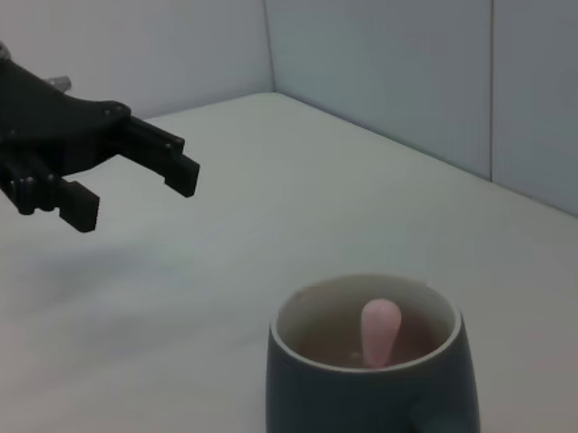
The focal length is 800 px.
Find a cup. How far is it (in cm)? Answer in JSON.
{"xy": [366, 419], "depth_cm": 30.5}
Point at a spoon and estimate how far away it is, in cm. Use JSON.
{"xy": [380, 328], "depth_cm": 34.7}
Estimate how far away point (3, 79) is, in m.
0.479
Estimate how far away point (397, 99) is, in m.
0.764
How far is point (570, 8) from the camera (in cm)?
54.8
